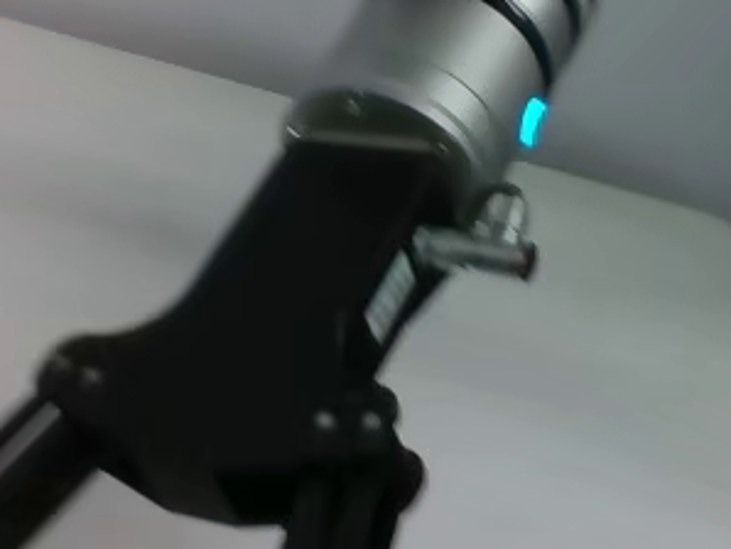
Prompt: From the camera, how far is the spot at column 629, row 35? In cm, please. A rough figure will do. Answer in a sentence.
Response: The spot at column 629, row 35 has a depth from the camera of 79 cm.

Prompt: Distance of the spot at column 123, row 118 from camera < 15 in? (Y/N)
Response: N

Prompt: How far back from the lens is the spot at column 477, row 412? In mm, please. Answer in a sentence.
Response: In this image, the depth of the spot at column 477, row 412 is roughly 585 mm.

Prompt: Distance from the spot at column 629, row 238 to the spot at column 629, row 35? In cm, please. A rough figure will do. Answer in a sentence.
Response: Going straight from the spot at column 629, row 35 to the spot at column 629, row 238 covers 11 cm.

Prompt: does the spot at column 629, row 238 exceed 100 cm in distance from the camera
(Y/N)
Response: N

